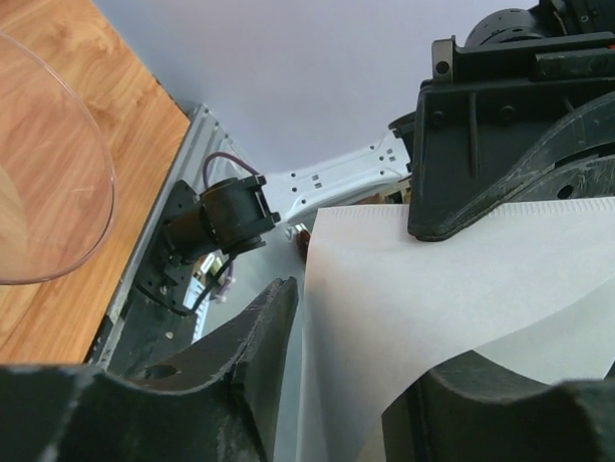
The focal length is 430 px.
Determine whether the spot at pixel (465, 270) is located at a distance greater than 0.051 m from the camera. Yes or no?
Yes
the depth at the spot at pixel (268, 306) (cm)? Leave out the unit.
11
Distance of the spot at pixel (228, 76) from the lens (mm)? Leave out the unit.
763
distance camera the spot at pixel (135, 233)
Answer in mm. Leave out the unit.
535
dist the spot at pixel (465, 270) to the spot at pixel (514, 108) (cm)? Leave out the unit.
10
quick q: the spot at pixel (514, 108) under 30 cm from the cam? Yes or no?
Yes
